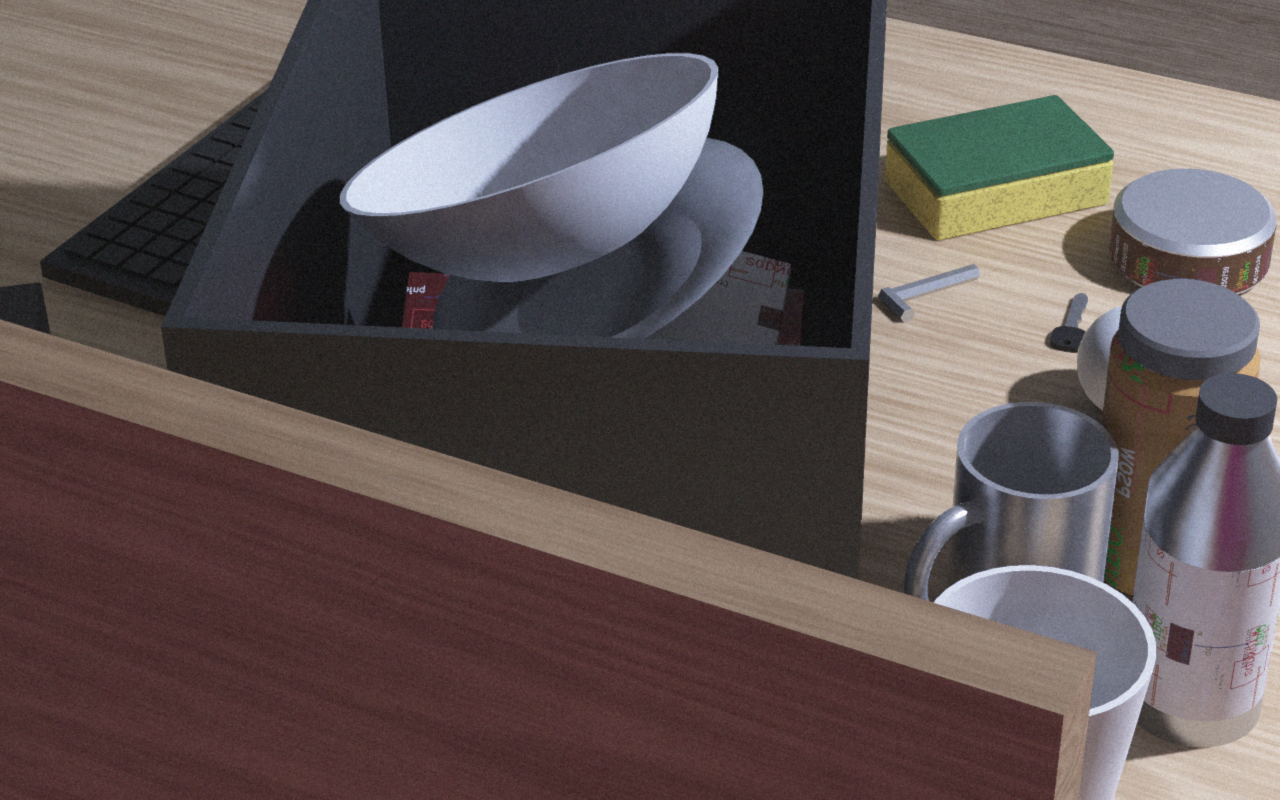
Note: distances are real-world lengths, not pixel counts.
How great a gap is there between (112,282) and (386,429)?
1.415ft

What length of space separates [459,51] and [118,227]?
8.97 inches

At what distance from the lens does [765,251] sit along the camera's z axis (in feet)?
4.336

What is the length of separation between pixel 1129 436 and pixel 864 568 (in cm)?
14.2

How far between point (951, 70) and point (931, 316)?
0.266 metres

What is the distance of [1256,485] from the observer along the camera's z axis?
98.3 centimetres

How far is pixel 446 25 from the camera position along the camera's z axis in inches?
49.67

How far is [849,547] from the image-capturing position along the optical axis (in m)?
0.953

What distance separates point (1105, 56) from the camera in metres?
3.005

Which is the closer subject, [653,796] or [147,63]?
[653,796]

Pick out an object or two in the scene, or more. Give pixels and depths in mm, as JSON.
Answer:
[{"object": "mug", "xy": [1017, 519], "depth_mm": 1049}, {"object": "key", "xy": [1070, 331], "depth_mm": 1292}]

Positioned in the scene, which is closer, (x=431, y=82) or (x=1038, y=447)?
(x=1038, y=447)

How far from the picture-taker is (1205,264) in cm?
130.0

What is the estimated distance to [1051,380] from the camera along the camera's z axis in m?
1.264

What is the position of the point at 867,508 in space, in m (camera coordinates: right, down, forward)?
(0.107, 0.051, 1.183)

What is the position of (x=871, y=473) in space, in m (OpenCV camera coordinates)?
(0.111, 0.035, 1.205)

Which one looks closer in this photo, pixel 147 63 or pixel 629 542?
pixel 629 542

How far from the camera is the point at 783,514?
94.7cm
